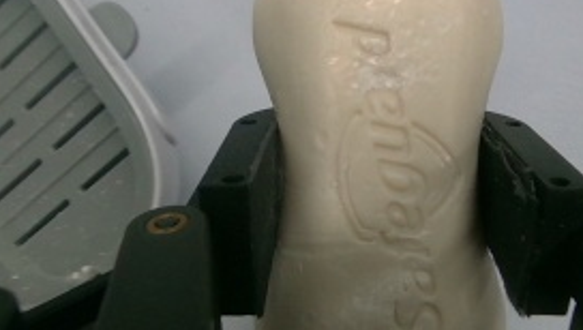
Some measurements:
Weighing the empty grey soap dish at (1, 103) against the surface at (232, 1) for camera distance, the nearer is the empty grey soap dish at (1, 103).
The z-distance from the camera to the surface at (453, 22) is 72 millimeters.
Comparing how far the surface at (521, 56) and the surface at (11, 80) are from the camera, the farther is the surface at (521, 56).
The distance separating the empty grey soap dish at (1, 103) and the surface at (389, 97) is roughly 141 millimeters.
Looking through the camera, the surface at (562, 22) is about 191 millimeters away.
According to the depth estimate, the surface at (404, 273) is 74 millimeters from the camera.
